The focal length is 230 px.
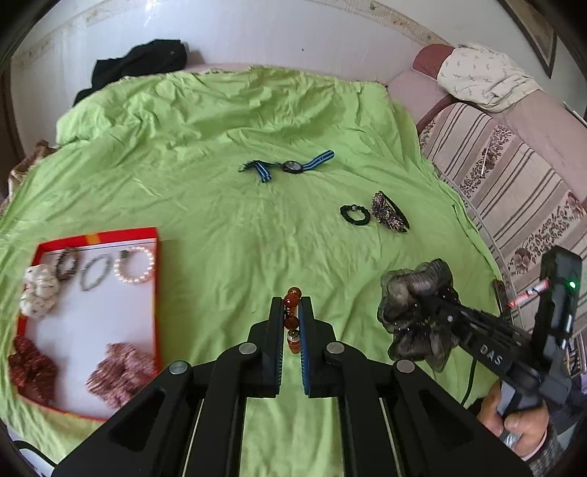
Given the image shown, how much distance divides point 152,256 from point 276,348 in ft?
0.923

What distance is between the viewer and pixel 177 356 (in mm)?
211

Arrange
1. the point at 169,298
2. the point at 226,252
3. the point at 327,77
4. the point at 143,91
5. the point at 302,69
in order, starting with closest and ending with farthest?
1. the point at 169,298
2. the point at 226,252
3. the point at 143,91
4. the point at 327,77
5. the point at 302,69

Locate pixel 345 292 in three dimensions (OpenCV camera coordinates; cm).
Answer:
(7.6, 6.7, 31.1)

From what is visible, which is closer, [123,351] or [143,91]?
[123,351]

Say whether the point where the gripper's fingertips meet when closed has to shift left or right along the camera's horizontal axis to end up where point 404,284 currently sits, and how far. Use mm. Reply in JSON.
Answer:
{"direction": "right", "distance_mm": 96}

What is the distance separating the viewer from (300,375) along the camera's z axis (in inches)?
8.92

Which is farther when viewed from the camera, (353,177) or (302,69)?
(302,69)

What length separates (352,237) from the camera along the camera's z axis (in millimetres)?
386

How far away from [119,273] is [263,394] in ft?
0.971

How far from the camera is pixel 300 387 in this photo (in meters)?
0.216

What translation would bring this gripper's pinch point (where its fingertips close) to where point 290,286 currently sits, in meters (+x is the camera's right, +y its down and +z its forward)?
(-0.002, 0.021, 0.176)

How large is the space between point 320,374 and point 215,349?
19.8 cm

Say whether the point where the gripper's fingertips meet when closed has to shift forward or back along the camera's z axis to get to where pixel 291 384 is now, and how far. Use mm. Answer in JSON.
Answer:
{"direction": "forward", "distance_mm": 87}

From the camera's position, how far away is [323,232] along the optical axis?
0.383 m

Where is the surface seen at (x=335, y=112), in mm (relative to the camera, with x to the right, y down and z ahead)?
(118, -360, 529)

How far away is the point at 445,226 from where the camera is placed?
441mm

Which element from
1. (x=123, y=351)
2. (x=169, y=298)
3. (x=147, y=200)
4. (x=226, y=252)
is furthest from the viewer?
(x=147, y=200)

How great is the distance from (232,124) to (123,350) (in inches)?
19.98

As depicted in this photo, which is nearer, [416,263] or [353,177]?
[416,263]

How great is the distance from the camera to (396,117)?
1.852 ft

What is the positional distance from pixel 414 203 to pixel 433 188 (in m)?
0.118

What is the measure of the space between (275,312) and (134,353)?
0.184 m

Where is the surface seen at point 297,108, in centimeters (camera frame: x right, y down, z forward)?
(1.3, -34.9, 49.9)

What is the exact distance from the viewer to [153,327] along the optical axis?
204 mm

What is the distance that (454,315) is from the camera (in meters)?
0.148

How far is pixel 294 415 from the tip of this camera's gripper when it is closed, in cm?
16.1
